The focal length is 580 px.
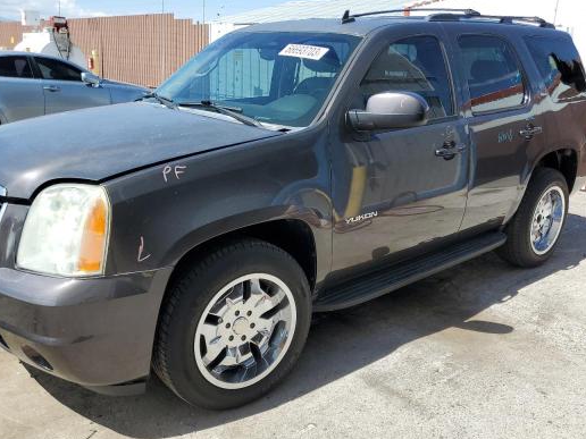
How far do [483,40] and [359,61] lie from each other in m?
1.39

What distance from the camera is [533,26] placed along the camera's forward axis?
4724 millimetres

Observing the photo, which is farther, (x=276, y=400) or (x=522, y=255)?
(x=522, y=255)

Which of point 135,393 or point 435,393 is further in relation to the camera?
point 435,393

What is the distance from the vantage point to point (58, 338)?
2273mm

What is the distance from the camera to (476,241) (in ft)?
14.2

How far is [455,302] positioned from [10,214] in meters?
3.10

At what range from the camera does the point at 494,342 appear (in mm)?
3721

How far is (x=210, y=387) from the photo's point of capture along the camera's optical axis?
2744mm

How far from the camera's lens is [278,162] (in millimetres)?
2784

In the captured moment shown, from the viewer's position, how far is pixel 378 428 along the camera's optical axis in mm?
2811

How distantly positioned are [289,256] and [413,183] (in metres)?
1.02

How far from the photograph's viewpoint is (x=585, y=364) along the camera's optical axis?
3.50 metres

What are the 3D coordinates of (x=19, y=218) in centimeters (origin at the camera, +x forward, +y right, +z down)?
(234, -111, 0)

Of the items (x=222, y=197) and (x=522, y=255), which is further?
(x=522, y=255)

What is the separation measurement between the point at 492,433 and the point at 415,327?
43.5 inches

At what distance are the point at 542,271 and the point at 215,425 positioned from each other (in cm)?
338

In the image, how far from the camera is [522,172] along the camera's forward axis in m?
4.40

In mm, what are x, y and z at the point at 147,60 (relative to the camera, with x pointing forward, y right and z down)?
(17361, -4388, -4780)

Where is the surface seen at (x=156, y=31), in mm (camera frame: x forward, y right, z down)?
(16678, -3953, -5445)

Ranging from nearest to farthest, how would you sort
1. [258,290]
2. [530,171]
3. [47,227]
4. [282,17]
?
[47,227], [258,290], [530,171], [282,17]

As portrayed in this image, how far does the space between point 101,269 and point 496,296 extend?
3.16 meters

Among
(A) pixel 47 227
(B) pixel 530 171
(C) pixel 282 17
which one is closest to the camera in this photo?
(A) pixel 47 227
